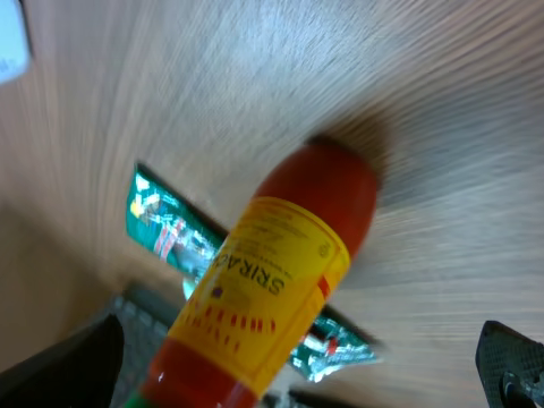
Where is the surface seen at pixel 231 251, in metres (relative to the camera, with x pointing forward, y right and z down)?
(0.161, -0.017, 0.020)

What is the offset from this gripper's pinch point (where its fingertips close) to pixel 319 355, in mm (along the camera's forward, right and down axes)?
(297, 44, 128)

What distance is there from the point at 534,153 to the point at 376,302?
0.609ft

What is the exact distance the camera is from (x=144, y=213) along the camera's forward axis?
368 millimetres

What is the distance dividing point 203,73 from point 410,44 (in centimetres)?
12.0

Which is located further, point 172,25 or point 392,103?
point 172,25

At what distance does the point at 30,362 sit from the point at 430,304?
0.247 m

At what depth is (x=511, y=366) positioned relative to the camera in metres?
0.076

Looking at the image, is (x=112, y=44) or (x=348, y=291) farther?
(x=348, y=291)

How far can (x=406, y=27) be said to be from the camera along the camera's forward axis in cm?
13.4

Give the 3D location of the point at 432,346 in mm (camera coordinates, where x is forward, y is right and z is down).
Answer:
(298, 135, 120)

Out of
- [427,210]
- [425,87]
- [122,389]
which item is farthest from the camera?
[122,389]

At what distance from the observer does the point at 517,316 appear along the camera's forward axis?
214 millimetres

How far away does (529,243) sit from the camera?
17.1 centimetres

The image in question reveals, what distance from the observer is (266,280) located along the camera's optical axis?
150mm

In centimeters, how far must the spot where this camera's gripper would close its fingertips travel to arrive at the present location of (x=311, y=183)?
8.7

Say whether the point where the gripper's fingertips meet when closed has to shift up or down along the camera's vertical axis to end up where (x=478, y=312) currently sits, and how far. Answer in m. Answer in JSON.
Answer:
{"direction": "down", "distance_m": 0.037}

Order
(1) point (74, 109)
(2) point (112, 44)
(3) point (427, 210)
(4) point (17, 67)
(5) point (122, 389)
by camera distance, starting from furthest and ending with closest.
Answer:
(5) point (122, 389) > (1) point (74, 109) > (4) point (17, 67) > (2) point (112, 44) > (3) point (427, 210)

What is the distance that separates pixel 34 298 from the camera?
0.929 m

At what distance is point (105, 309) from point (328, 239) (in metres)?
0.689

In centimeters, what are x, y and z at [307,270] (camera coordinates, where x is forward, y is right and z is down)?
(15.5, 1.5, 2.8)

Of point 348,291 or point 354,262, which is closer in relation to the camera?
point 354,262

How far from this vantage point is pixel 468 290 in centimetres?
22.2

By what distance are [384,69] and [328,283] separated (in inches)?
3.76

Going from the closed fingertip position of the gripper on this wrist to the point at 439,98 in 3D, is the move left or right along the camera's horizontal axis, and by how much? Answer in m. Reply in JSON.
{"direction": "right", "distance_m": 0.061}

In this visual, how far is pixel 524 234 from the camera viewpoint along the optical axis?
6.66 inches

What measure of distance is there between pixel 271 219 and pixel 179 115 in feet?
0.427
